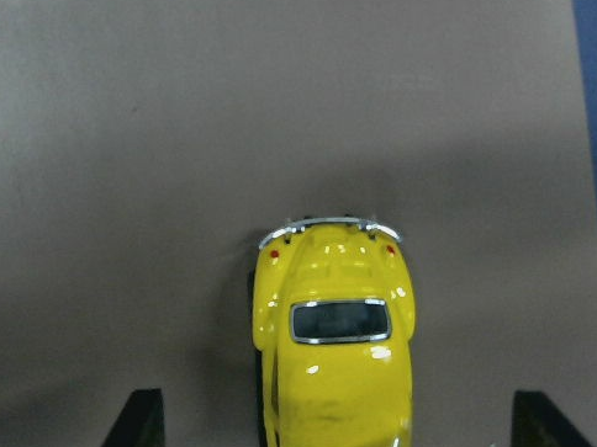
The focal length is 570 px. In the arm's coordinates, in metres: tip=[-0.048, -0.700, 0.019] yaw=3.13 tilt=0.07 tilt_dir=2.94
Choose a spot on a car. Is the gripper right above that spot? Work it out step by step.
Car: at (332, 291)
Spot straight below the gripper: (332, 405)
Gap right in the picture ≈ 0.000 m
Gap up in the picture ≈ 0.034 m
Picture right, in the arm's axes = (cos(yaw), sin(yaw)) = (cos(3.13), sin(3.13)) = (-1.000, 0.012)
Picture up, in the arm's axes = (-sin(yaw), cos(yaw)) = (-0.012, -1.000)
Move = gap right × picture right + gap up × picture up = 0.000 × (-1.000, 0.012) + 0.034 × (-0.012, -1.000) = (0.000, -0.034) m
Target = tip + move = (-0.048, -0.700) + (0.000, -0.034) = (-0.048, -0.734) m
Length of the move = √(0.000² + (-0.034)²) = 0.034 m
Lined up (within 0.02 m)? 0.034 ≥ 0.02, so no
